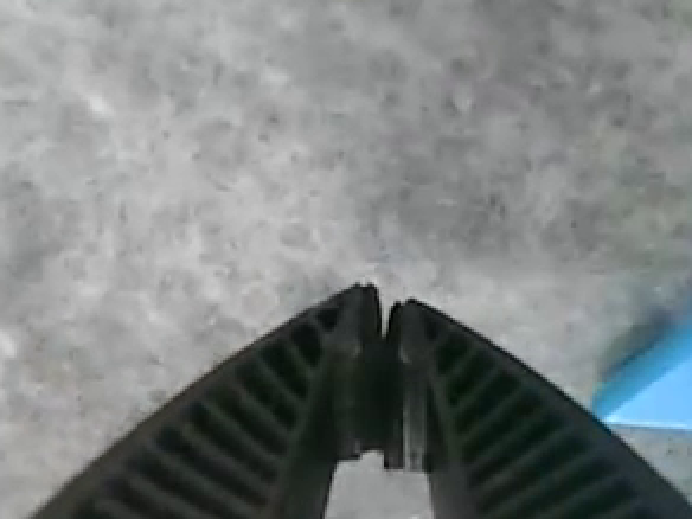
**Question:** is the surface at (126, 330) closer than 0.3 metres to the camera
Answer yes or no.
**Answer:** Yes.

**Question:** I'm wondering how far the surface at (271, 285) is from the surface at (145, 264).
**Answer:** ~0.017 metres.

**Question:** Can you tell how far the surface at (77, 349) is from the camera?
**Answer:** ~0.149 metres.

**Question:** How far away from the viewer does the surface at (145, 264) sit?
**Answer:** ~0.142 metres.

